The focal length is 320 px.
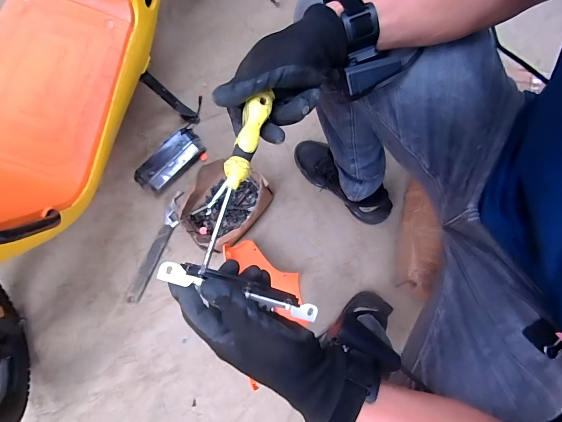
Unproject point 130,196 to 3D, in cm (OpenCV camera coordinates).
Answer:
(-39.5, -3.8, 84.1)

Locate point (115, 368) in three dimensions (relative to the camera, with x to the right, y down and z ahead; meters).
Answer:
(-0.389, 0.368, 0.750)

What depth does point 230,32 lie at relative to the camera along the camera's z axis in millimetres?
940

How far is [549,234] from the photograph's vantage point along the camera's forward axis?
30.4cm

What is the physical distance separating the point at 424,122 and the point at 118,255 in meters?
0.757

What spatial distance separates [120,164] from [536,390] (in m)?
0.925

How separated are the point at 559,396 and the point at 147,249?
2.548 ft

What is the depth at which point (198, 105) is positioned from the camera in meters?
0.866

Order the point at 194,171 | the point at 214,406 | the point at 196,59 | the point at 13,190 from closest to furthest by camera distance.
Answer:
the point at 13,190 → the point at 214,406 → the point at 194,171 → the point at 196,59

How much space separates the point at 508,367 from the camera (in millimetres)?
336

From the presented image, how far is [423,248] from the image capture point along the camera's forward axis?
22.70 inches

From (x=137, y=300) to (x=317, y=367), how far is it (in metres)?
0.619

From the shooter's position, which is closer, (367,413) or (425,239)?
(367,413)

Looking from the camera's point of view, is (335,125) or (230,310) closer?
(230,310)

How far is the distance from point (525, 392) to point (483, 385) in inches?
1.48

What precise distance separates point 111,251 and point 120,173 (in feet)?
0.677

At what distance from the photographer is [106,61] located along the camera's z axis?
620mm

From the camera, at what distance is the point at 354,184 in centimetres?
64.5

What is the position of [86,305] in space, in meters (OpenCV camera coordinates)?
(-0.470, 0.229, 0.773)

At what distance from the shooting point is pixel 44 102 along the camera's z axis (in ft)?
1.976

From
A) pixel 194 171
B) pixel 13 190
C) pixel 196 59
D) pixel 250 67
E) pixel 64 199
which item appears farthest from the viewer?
pixel 196 59

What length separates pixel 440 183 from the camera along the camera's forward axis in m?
0.456

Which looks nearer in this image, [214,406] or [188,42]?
[214,406]
